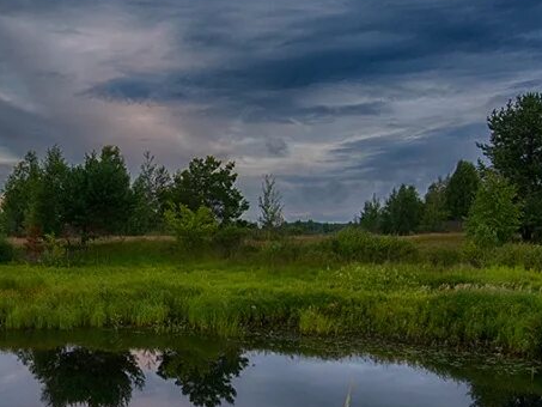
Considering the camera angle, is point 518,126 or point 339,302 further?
point 518,126

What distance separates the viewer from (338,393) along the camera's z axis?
12897 mm

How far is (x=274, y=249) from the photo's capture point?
39.4m

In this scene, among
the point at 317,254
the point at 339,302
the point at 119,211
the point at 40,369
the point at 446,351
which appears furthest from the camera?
the point at 119,211

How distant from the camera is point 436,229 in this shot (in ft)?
280

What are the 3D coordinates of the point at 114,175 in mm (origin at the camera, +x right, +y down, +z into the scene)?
(-11707, -2098, 44841)

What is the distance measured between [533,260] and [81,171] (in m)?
28.3

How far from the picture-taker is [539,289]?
22252mm

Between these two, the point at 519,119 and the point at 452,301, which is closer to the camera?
the point at 452,301

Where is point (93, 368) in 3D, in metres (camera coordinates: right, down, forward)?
(-4.24, 3.99, 14.04)

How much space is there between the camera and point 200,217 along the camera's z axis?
42.7 m

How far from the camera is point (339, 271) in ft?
96.0

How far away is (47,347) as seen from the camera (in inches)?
630

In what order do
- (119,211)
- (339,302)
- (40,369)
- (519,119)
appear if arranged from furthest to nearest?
1. (519,119)
2. (119,211)
3. (339,302)
4. (40,369)

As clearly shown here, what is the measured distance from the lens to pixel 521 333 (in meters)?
17.1

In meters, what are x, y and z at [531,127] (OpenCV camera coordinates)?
(19.53, -5.55, 57.44)

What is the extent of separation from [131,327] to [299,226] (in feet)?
157

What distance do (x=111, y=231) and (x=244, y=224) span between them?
15490 millimetres

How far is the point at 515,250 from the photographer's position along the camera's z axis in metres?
36.2

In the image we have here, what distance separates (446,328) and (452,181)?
2699 inches

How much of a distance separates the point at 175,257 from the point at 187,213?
321 centimetres

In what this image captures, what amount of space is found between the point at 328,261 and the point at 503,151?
2702 centimetres

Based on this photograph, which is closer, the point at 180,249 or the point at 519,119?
the point at 180,249
